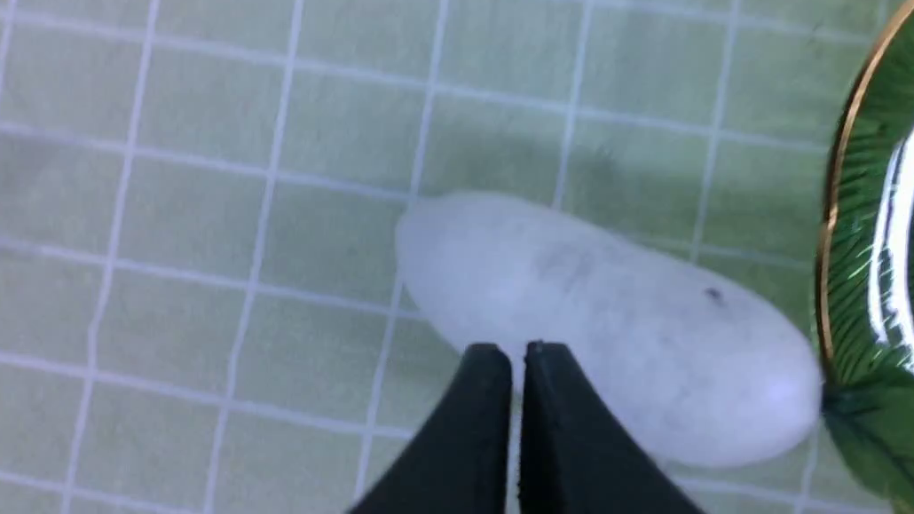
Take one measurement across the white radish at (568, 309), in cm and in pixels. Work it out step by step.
Physical span ≈ 12.8 cm
Endpoints: (397, 228), (814, 425)
Span in pixels = √((814 − 397)² + (425 − 228)²) = 461 px
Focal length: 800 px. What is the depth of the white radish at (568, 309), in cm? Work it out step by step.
Distance from the camera = focal length × physical span ÷ span in pixels = 800 × 12.8 ÷ 461 = 22.2 cm
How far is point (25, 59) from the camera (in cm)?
27.2
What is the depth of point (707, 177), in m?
0.27
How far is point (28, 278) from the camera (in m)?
0.27
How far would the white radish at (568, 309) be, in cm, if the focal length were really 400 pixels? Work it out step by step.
Distance from the camera = focal length × physical span ÷ span in pixels = 400 × 12.8 ÷ 461 = 11.1 cm
